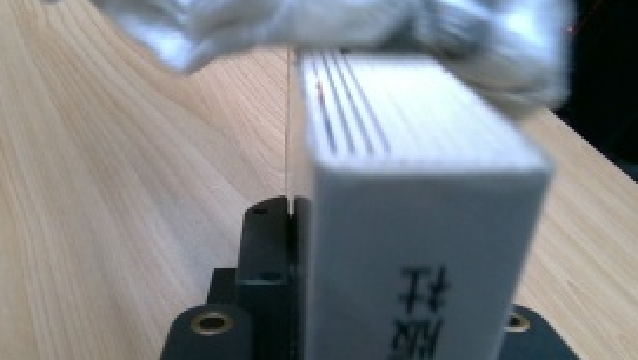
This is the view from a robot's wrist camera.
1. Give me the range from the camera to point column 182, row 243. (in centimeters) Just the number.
23.6
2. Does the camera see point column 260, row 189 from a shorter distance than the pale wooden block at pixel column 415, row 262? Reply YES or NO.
NO.
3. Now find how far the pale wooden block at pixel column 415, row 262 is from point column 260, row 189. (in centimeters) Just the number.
23.7
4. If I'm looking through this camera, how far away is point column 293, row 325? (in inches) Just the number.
2.9
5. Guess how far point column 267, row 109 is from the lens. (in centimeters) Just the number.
33.8
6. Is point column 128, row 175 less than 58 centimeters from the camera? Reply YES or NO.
YES.
